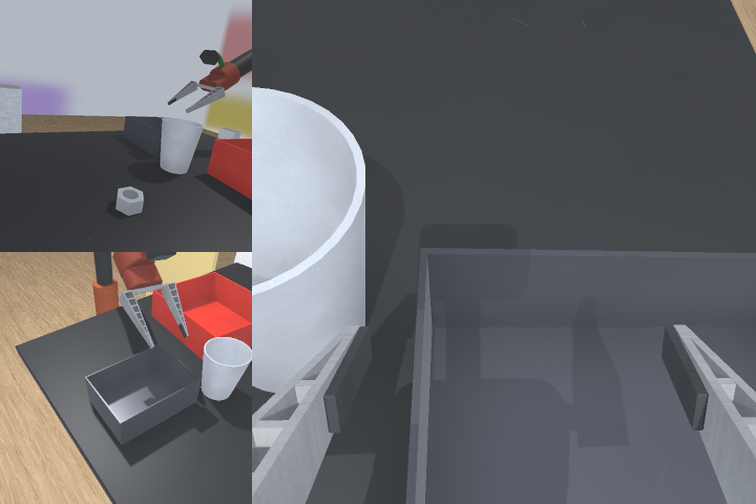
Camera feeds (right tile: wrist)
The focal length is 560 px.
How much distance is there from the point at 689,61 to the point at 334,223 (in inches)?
11.90

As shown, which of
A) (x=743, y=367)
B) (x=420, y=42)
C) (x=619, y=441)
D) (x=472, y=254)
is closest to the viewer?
(x=472, y=254)

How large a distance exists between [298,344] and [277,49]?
0.838 ft

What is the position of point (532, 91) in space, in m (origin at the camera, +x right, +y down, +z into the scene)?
(0.020, -0.111, 0.387)

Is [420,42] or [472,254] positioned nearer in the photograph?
[472,254]

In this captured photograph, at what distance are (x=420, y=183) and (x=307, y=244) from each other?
8.4cm

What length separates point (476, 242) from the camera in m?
0.315

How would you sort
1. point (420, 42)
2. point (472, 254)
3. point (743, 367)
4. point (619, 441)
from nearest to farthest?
1. point (472, 254)
2. point (619, 441)
3. point (743, 367)
4. point (420, 42)

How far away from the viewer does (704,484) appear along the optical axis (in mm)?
249

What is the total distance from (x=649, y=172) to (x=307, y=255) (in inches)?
8.21

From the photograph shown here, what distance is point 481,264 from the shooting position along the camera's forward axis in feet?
0.767

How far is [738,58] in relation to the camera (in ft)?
1.402

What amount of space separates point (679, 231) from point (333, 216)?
0.196m

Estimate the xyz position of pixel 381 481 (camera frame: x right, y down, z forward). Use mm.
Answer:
(-52, 98, 244)

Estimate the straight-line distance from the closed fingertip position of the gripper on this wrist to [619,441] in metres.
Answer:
0.140

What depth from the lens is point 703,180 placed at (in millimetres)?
354

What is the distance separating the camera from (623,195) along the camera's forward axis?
342mm

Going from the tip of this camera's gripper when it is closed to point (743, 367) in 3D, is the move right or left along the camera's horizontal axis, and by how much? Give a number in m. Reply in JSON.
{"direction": "right", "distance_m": 0.119}

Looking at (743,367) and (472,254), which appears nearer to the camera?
(472,254)

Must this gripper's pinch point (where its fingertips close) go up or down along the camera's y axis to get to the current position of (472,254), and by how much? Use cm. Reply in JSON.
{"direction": "up", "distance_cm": 2.1}

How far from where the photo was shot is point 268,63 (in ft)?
1.244

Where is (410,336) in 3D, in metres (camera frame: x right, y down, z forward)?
(-0.046, 0.042, 0.281)

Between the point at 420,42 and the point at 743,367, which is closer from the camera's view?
the point at 743,367

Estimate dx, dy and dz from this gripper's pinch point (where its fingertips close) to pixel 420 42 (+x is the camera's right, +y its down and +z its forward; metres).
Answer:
(-0.063, -0.171, 0.262)

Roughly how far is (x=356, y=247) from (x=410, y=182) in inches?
5.54

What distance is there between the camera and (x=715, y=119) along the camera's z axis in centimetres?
38.7

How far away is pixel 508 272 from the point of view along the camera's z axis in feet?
0.785
